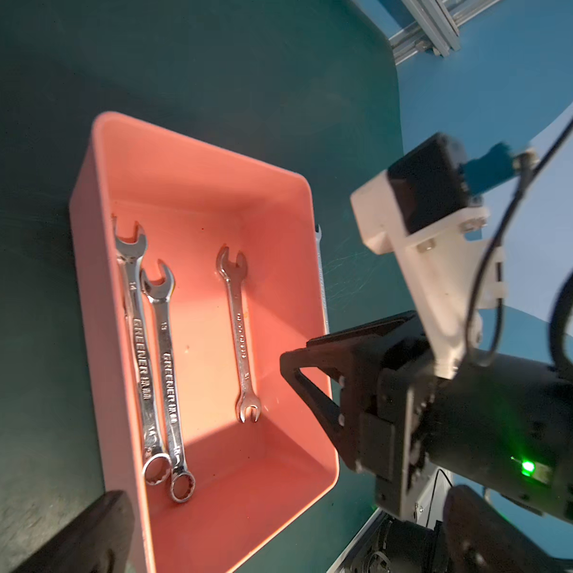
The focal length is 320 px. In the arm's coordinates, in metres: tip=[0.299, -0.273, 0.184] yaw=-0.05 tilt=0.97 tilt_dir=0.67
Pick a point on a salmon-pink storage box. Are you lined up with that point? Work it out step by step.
Salmon-pink storage box: at (205, 197)
Where the gripper would land, going straight down: (102, 401)
Offset right in the picture ≈ 0.058 m
Offset up in the picture ≈ 0.139 m
Picture right, in the arm's axes = (cos(yaw), sin(yaw)) = (cos(-0.05), sin(-0.05)) = (0.999, -0.050)
Picture up, in the arm's axes = (-sin(yaw), cos(yaw)) = (0.050, 0.999)
Move = offset right × picture right + offset up × picture up = 0.058 × (0.999, -0.050) + 0.139 × (0.050, 0.999) = (0.065, 0.136) m
Target = tip + move = (0.299, -0.273) + (0.065, 0.136) = (0.364, -0.137) m
Distance to move = √(0.065² + 0.136²) = 0.151 m
Lined up (within 0.02 m)? 0.151 ≥ 0.02, so no
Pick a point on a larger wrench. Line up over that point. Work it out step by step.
Larger wrench: at (131, 251)
Where the gripper would land, going straight down: (102, 401)
Offset right in the picture ≈ 0.012 m
Offset up in the picture ≈ 0.094 m
Picture right, in the arm's axes = (cos(yaw), sin(yaw)) = (cos(-0.05), sin(-0.05)) = (0.999, -0.050)
Picture up, in the arm's axes = (-sin(yaw), cos(yaw)) = (0.050, 0.999)
Move = offset right × picture right + offset up × picture up = 0.012 × (0.999, -0.050) + 0.094 × (0.050, 0.999) = (0.017, 0.093) m
Target = tip + move = (0.299, -0.273) + (0.017, 0.093) = (0.316, -0.180) m
Distance to move = √(0.017² + 0.093²) = 0.095 m
Already lined up (within 0.02 m)? 0.095 ≥ 0.02, so no
